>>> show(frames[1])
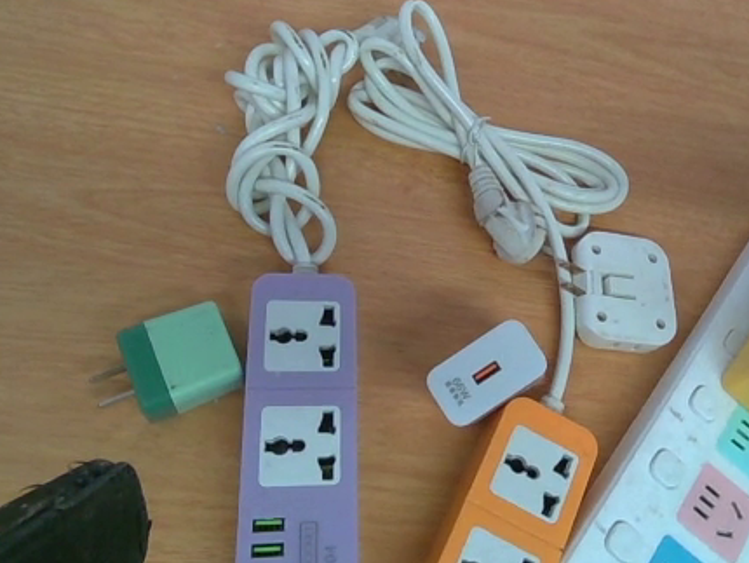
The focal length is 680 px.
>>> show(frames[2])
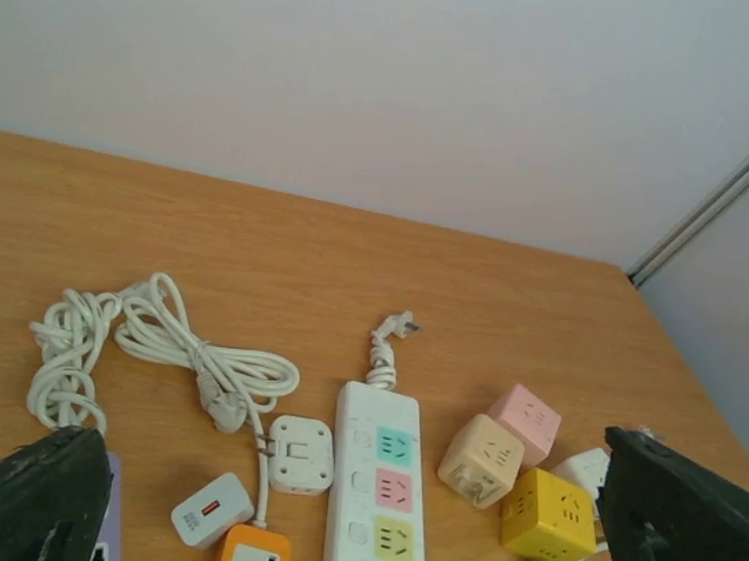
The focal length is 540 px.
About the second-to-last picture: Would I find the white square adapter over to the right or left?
Right
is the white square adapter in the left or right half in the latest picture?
Left
